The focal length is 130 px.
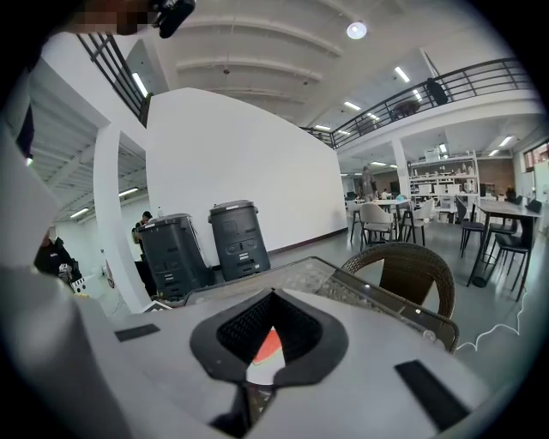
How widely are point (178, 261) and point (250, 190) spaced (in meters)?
1.439

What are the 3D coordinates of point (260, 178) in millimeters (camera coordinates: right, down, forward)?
(-241, -755, 2087)

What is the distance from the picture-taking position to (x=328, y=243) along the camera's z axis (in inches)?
95.47

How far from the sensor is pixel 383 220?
1.338m

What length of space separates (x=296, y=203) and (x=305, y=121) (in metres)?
5.693

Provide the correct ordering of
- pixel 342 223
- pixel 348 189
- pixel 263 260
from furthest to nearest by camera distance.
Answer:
pixel 348 189 → pixel 342 223 → pixel 263 260

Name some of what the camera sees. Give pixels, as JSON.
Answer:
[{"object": "plate", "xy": [256, 374]}, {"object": "watermelon", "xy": [268, 345]}]

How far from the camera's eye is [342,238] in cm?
249.8

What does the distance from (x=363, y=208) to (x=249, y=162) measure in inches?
73.40

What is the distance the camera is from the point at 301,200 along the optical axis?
240.7 cm

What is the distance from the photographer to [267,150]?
2.091m

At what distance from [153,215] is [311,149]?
3.122m

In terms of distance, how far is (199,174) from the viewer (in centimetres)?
174.7

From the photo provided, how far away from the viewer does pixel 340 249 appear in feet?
6.568

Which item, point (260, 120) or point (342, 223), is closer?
point (260, 120)

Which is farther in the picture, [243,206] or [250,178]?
[250,178]

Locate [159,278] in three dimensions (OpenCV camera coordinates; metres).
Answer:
(-1.254, 0.595, 1.075)

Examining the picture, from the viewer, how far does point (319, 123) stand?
544.2 centimetres
